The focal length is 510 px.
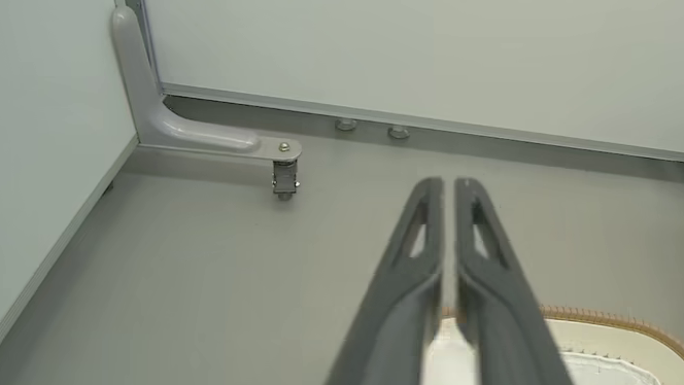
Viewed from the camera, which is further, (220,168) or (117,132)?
(220,168)

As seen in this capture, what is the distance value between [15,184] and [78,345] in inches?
8.04

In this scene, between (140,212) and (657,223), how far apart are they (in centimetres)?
85.1

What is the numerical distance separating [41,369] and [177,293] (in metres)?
0.16

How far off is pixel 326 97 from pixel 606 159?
1.866ft

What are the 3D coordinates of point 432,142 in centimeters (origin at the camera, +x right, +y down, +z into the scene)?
(17.6, -9.7, 95.5)

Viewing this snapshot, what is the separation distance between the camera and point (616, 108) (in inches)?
31.04

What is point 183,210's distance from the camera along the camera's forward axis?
2.622 ft

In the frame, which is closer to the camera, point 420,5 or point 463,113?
point 420,5

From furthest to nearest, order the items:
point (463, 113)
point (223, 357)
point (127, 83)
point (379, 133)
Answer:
point (379, 133) > point (463, 113) > point (127, 83) > point (223, 357)

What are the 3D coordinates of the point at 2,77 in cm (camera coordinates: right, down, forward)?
(-30.1, -10.3, 49.9)

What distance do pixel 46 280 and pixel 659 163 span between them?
106.8 centimetres

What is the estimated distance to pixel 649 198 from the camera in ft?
2.80

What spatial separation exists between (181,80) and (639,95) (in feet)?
2.52

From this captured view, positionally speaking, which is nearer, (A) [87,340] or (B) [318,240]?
(A) [87,340]

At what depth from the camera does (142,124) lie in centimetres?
77.6

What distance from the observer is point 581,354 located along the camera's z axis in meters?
0.49

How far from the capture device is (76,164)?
25.14 inches

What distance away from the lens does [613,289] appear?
2.262ft

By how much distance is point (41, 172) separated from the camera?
0.57 meters

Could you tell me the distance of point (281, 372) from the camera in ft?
1.96

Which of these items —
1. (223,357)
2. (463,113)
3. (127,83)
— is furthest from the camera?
(463,113)

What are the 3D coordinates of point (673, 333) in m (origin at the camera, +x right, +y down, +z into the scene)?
(0.470, 0.202, 0.632)
